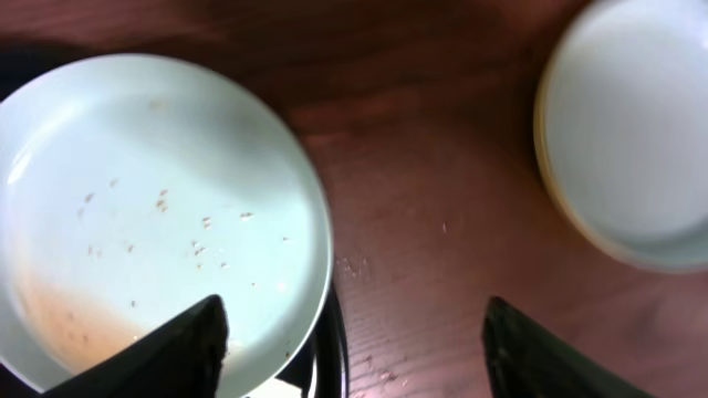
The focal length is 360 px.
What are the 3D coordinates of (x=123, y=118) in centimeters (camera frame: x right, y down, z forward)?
(-13.1, -4.5, 20.5)

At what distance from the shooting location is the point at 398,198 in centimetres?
23.5

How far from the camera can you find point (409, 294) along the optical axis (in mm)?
234

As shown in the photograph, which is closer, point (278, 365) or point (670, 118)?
point (278, 365)

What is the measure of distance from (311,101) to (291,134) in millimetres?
25

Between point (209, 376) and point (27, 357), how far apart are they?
0.19 metres

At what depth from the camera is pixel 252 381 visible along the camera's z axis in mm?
209

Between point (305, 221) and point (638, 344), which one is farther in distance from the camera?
point (638, 344)

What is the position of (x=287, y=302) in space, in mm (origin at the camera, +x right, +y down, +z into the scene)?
(-39, 64, 219)

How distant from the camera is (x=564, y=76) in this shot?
0.25 meters

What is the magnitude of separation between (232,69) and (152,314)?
6.08 inches

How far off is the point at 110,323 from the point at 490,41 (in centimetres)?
29.9

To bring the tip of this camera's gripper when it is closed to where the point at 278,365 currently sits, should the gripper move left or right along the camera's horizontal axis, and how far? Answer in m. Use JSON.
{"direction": "left", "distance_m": 0.042}

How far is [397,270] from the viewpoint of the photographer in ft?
0.77

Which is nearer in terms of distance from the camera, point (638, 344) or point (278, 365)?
point (278, 365)

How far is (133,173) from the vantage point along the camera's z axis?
0.21 metres

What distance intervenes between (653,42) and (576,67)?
65mm

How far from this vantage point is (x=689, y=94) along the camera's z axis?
264 millimetres

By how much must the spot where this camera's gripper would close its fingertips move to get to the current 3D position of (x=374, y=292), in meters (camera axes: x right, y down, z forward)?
(0.015, 0.026, 0.136)

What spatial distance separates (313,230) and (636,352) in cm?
24.9

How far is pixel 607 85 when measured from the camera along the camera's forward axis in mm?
255

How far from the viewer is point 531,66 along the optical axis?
0.25m

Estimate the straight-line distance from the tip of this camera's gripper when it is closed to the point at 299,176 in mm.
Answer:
138

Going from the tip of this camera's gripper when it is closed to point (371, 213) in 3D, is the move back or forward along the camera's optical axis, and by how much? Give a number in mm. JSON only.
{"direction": "forward", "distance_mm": 137}

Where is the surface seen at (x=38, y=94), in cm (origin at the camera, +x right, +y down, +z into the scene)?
(-16.8, -5.5, 19.1)
